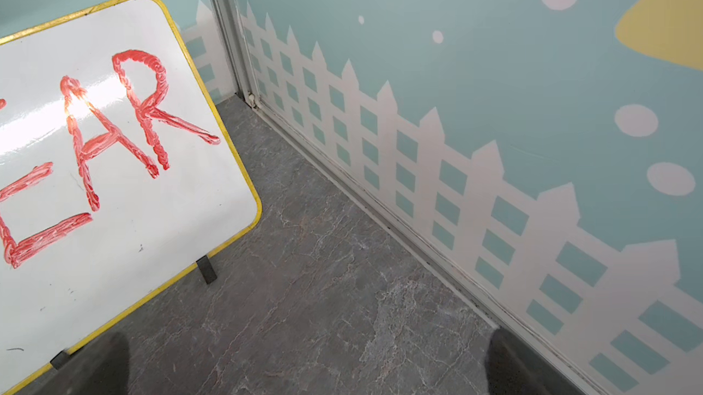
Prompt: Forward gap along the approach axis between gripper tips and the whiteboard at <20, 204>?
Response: Roughly 0.229 metres ahead of the tips.

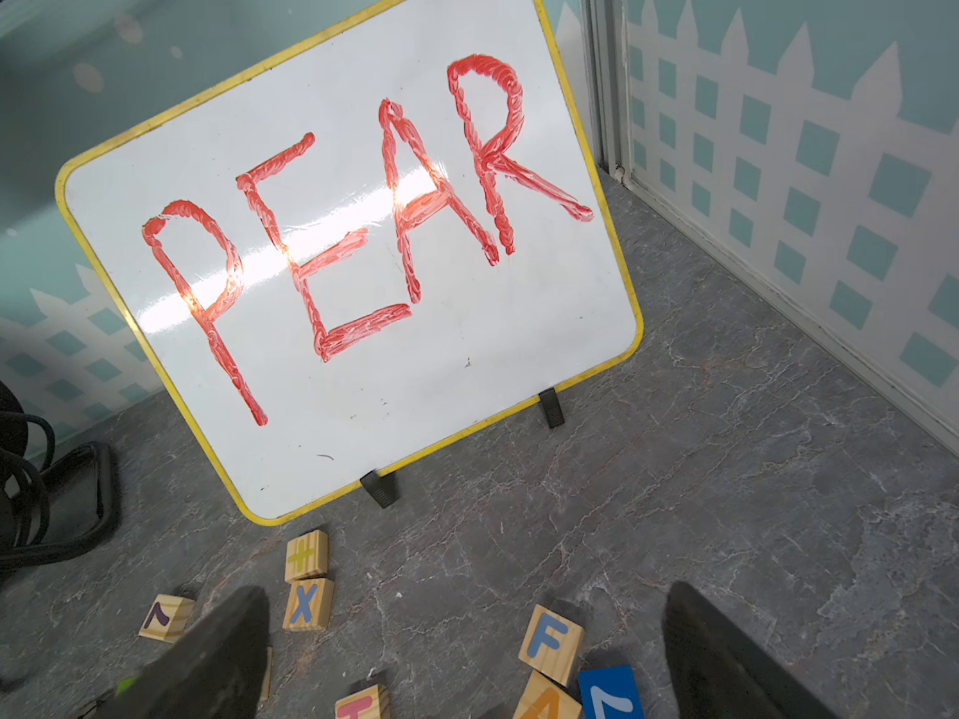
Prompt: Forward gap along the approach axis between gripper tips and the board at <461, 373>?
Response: Roughly 0.244 metres ahead of the tips.

